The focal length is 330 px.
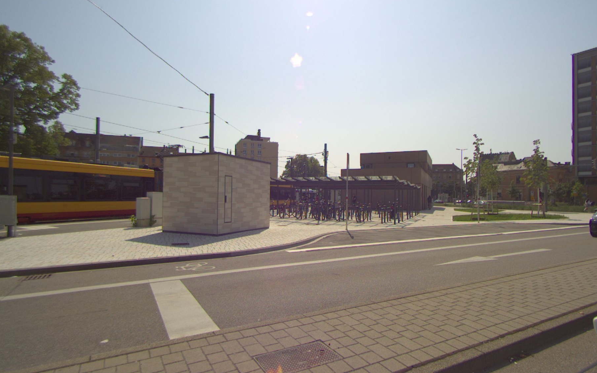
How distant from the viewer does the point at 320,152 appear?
36.6 m

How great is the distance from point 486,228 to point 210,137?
48.6 feet

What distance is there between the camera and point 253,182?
13.8 meters

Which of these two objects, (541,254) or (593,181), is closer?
(541,254)

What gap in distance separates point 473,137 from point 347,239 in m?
18.5

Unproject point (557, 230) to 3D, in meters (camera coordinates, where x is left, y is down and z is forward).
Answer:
(-11.06, 1.79, 14.14)

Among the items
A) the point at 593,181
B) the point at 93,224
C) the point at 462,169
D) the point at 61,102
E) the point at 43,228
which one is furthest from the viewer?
the point at 593,181

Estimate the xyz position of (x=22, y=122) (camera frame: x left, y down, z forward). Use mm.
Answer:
(34391, -7648, 40113)

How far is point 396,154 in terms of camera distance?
45.7 m

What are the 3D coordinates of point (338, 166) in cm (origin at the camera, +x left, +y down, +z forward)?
(-485, -229, 3950)

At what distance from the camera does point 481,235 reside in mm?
11899

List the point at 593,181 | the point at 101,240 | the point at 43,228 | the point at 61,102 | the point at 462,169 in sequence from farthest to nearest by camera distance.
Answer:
the point at 593,181
the point at 61,102
the point at 462,169
the point at 43,228
the point at 101,240

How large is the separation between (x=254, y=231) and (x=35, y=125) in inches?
1862

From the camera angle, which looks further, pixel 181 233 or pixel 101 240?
pixel 181 233

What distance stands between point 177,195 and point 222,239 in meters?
3.45

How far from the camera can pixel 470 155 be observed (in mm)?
24417

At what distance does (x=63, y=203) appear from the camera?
17528mm

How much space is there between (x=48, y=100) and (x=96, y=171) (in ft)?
110

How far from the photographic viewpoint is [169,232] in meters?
11.7

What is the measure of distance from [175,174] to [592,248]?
1321cm

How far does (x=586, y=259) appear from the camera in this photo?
21.9 ft

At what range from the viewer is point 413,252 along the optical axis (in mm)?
8271
